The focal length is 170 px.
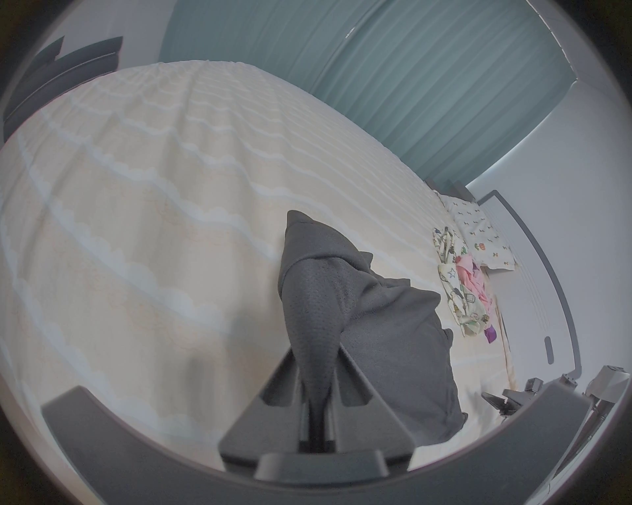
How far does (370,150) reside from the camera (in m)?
0.63

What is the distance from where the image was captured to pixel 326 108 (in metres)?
0.73

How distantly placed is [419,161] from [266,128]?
62.29 inches

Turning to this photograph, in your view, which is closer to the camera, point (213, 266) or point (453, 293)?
point (213, 266)

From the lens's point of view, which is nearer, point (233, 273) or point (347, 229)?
point (233, 273)

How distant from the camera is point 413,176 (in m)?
0.95

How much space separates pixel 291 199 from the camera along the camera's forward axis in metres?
0.21

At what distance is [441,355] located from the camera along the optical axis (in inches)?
7.99

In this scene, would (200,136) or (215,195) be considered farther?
(200,136)

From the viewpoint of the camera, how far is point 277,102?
40.6cm

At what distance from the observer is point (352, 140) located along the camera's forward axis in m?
0.56

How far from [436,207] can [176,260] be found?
110.7cm

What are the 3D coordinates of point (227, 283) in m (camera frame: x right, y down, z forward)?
(-0.068, 0.024, 0.123)

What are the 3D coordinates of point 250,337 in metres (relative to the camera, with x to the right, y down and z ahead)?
(-0.047, 0.061, 0.112)

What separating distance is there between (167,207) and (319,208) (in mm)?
176

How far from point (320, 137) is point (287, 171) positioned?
244mm

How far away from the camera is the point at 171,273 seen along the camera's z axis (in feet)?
0.34

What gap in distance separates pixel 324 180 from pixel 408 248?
21.4 centimetres

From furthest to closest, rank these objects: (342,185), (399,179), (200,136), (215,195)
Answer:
(399,179)
(342,185)
(200,136)
(215,195)

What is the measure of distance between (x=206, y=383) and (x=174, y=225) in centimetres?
12.4

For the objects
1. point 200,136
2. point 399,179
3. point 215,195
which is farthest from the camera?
point 399,179

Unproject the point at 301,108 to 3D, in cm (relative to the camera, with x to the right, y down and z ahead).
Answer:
(-4.9, -50.1, 48.1)

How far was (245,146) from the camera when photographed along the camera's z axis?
0.709 feet
